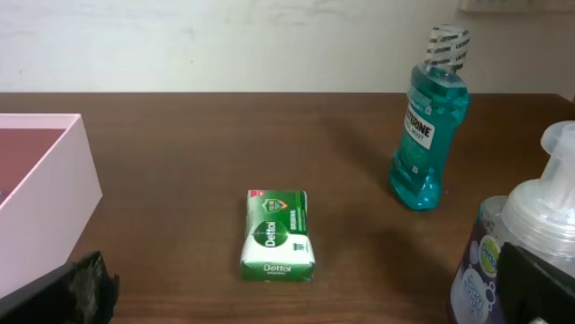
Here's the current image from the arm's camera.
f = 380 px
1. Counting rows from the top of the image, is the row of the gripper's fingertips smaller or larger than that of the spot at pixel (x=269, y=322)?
smaller
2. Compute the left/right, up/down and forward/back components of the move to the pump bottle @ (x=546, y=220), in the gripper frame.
13.4 cm right, 4.9 cm down, 8.5 cm forward
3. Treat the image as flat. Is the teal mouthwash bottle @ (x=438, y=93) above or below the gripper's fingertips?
above
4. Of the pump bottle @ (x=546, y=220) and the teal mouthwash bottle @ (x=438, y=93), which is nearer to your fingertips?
the pump bottle
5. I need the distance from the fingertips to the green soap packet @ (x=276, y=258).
approximately 20.0 cm
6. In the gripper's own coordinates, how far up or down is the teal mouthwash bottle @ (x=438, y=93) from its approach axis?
3.2 cm down
